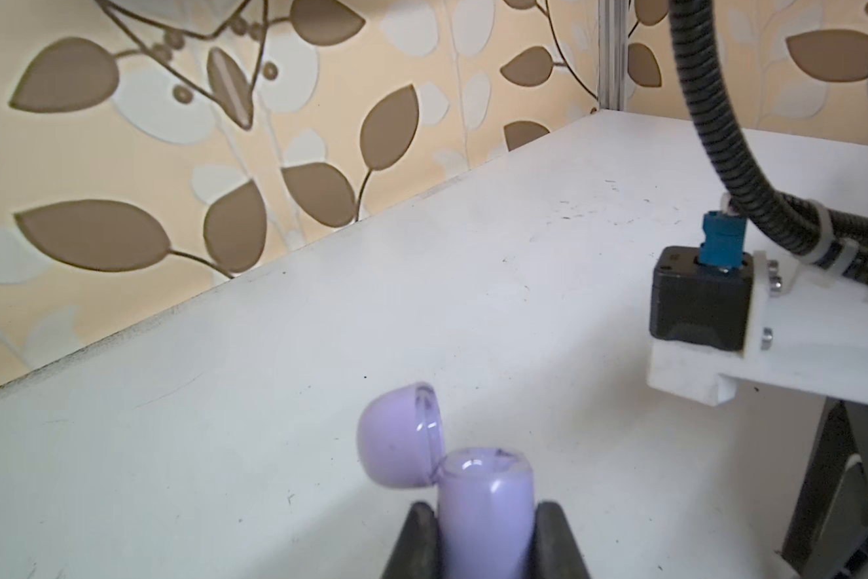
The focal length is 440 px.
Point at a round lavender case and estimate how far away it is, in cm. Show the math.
Pixel: (485, 485)
Endpoints: (441, 541), (531, 538)
Apparent size = √((531 - 441)² + (541 - 538)²) = 90 px
True size ≈ 1.7 cm
Depth = focal length × true size / apparent size = 440 × 1.7 / 90 = 8.3 cm
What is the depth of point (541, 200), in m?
0.53
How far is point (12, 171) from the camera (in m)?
0.39
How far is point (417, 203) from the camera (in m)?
0.59
